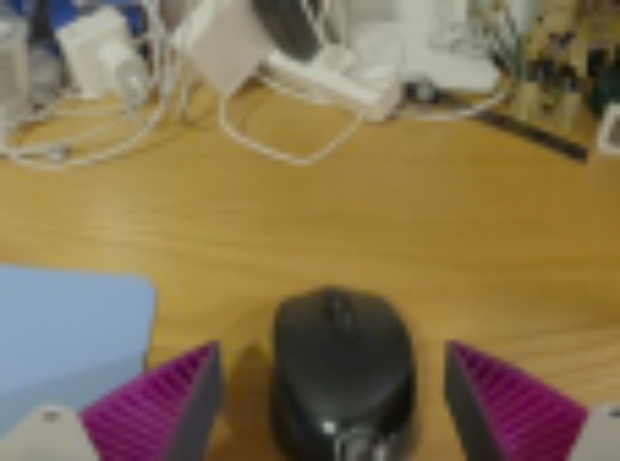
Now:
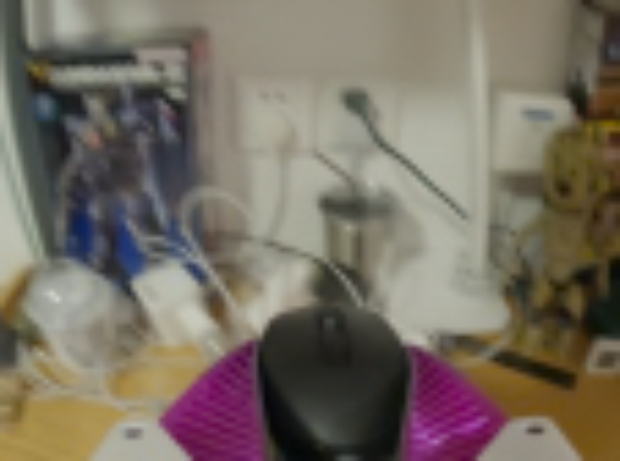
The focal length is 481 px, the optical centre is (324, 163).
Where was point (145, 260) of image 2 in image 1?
[75, 10]
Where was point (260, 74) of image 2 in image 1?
out of view
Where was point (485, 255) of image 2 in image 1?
[467, 5]
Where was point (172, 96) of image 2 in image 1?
out of view
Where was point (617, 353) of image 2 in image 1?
out of view
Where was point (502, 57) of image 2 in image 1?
out of view
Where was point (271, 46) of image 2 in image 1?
out of view
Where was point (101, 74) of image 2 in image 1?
out of view
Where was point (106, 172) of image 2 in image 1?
out of view
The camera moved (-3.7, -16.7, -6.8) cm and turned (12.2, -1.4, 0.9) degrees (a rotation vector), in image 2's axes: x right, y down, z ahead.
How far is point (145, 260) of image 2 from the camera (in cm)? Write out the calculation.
Match in image 1: (75, 10)
Lens distortion: too large to triangulate
Depth ≈ 51.5 cm
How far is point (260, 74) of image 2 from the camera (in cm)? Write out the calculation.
Match in image 1: out of view, so can't triangulate
Depth ≈ 51.6 cm
